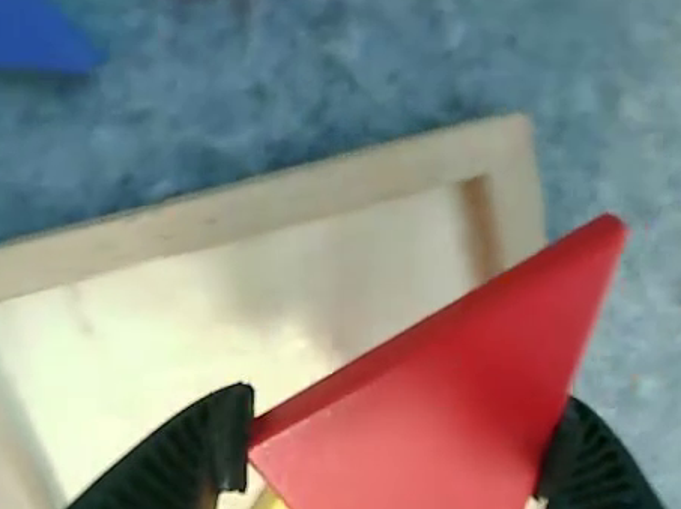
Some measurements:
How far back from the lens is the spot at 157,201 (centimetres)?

12.9

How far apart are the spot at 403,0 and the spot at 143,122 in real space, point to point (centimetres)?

5.3

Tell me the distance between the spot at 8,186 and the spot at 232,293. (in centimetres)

4.5

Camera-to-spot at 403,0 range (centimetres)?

12.7

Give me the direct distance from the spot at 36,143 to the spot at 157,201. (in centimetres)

2.3

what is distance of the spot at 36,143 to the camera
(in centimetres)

12.3

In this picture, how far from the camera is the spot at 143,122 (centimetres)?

12.5

